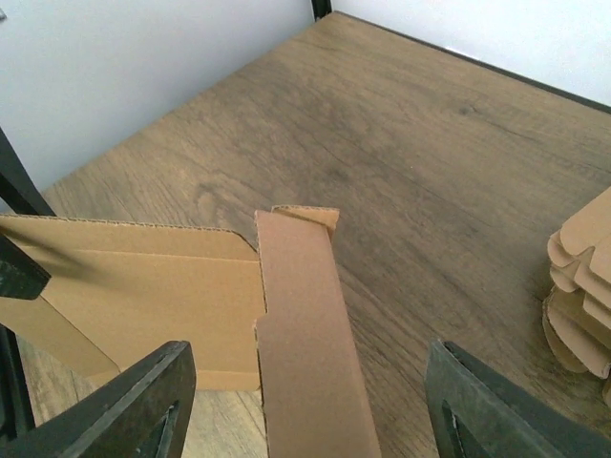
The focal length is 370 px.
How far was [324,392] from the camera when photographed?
100mm

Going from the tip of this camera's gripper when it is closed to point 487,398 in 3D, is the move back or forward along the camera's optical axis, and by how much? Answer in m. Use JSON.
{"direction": "back", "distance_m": 0.028}

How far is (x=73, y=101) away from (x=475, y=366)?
0.71m

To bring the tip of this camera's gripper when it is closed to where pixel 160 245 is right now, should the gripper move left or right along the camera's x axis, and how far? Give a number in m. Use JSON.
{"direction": "left", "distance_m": 0.065}

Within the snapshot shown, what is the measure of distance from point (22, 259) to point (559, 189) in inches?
18.31

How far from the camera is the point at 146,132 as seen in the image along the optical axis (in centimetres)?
62.2

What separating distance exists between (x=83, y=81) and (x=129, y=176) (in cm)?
19.0

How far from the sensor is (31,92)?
56.8cm

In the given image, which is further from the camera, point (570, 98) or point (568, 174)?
point (570, 98)

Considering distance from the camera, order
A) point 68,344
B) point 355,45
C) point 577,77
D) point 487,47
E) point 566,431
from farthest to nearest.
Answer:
point 355,45, point 487,47, point 577,77, point 68,344, point 566,431

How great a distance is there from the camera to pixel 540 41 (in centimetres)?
48.1

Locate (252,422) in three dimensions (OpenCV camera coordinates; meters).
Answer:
(-0.045, 0.171, 0.327)

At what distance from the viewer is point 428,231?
1.314 ft

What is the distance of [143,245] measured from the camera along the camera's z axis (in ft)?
0.54

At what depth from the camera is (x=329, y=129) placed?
0.53 meters

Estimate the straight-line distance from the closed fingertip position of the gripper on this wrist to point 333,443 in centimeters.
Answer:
2.1

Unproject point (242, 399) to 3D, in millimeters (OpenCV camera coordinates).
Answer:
(-57, 157, 340)

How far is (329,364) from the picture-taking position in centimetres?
10.6

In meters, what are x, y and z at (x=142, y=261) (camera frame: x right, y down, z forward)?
(-0.075, 0.015, 0.174)

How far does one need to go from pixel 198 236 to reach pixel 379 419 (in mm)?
242

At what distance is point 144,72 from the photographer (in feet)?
2.13

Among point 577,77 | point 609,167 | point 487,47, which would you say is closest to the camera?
point 609,167

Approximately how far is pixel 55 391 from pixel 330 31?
686mm

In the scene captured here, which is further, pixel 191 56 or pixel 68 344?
pixel 191 56

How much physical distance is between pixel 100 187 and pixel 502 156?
55.9cm

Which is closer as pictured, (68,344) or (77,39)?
(68,344)

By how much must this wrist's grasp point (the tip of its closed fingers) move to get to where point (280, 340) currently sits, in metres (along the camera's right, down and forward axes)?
(-0.008, -0.003, 0.010)
